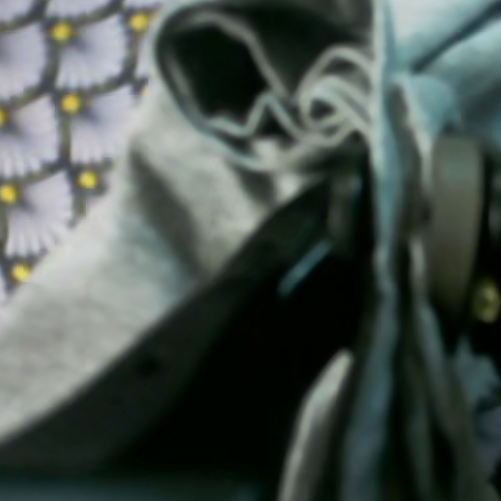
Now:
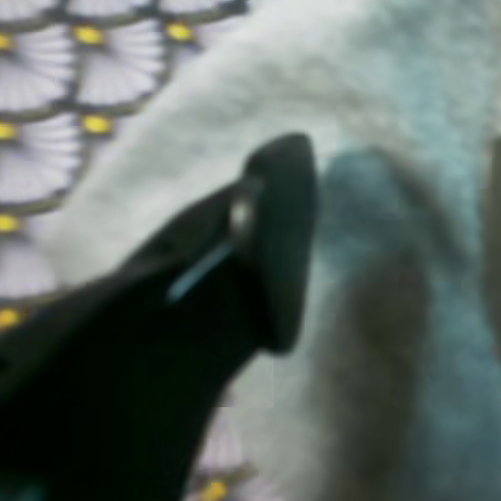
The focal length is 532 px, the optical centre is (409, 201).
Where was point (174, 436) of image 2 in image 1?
on the gripper
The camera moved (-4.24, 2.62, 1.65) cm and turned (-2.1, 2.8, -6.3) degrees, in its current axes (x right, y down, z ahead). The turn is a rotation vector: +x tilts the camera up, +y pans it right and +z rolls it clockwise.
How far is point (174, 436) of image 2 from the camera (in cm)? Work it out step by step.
Same point in image 1: it moves with the camera, so can't triangulate
Estimated depth ≈ 7.8 cm
